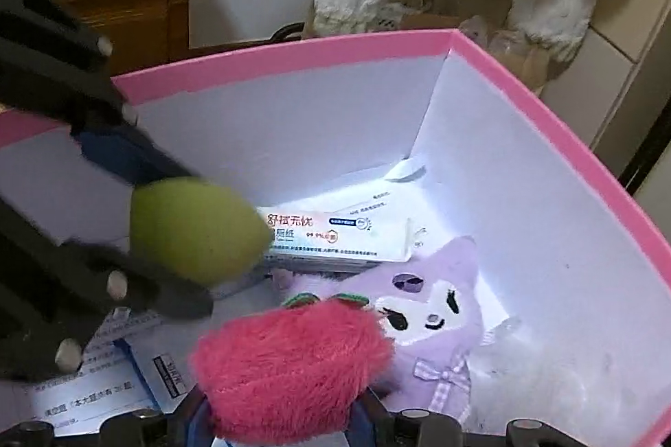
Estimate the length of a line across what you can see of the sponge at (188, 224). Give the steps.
Real size ≈ 4.9 cm
Edge pixels: (132, 200), (261, 256)
Apparent size = sqrt((261 - 132)^2 + (256 - 200)^2) = 141 px
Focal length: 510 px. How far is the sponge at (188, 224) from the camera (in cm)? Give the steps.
Depth = focal length * real size / apparent size = 510 * 4.9 / 141 = 17.7 cm
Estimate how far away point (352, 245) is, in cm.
23.4
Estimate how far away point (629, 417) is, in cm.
15.4
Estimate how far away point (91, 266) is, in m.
0.132
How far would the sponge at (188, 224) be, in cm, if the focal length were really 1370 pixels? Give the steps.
Depth = focal length * real size / apparent size = 1370 * 4.9 / 141 = 47.6 cm
